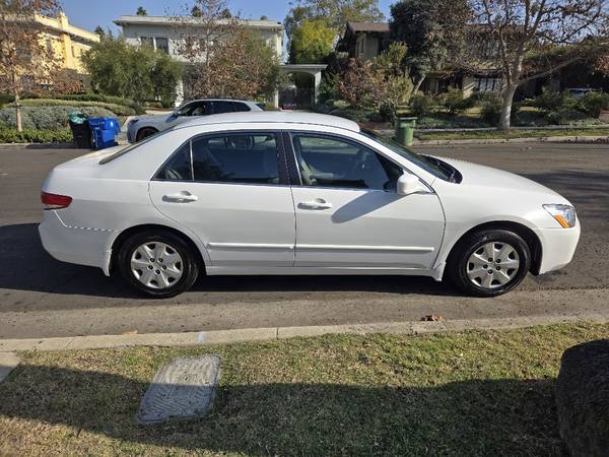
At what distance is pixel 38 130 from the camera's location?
18.0 meters

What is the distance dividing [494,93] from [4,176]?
22.3 metres

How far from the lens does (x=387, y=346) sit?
3.16 m

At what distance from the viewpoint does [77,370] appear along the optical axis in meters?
2.94

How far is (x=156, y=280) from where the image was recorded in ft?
13.4

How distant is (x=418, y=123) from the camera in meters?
22.0

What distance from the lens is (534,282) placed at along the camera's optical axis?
4.52 meters

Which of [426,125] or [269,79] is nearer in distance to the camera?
[426,125]

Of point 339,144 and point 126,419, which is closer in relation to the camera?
point 126,419

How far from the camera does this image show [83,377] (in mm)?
2861

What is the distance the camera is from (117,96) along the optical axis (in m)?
30.5

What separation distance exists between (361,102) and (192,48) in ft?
26.2

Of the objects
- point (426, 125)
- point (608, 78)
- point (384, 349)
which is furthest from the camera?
point (608, 78)

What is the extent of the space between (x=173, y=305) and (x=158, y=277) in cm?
27

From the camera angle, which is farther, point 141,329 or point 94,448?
point 141,329

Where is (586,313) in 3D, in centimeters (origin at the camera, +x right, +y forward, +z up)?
(236, 384, -71)

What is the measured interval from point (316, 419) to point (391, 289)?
2072mm

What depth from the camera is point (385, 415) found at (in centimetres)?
249

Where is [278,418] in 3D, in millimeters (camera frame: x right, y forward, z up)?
(-140, 2479, -1029)

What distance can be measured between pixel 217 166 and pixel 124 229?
0.96 metres

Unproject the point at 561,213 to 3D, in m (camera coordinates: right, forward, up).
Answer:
(2.26, 4.04, 0.13)

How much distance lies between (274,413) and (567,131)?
67.5ft

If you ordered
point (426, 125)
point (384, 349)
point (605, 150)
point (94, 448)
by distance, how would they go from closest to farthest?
point (94, 448) < point (384, 349) < point (605, 150) < point (426, 125)
